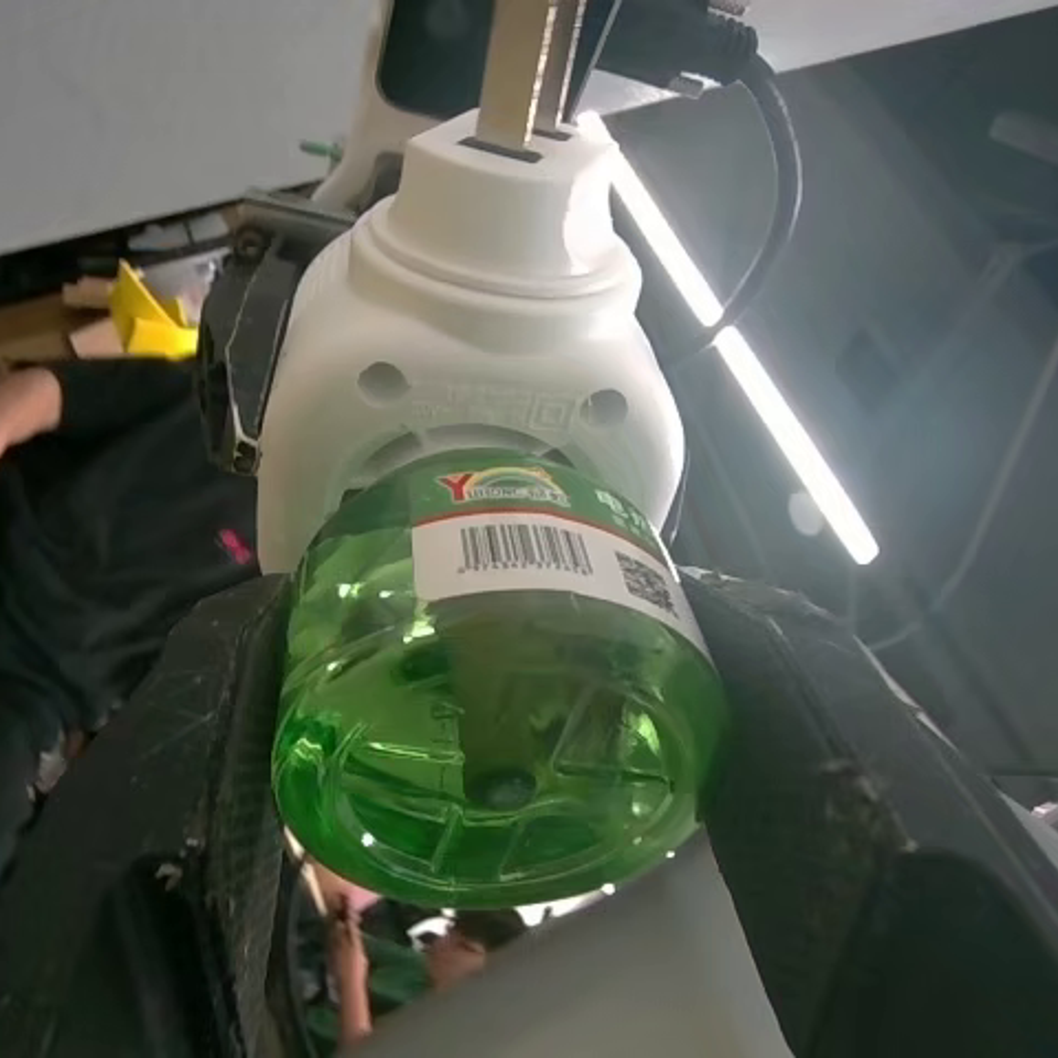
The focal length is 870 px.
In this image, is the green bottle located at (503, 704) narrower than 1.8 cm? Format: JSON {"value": false}
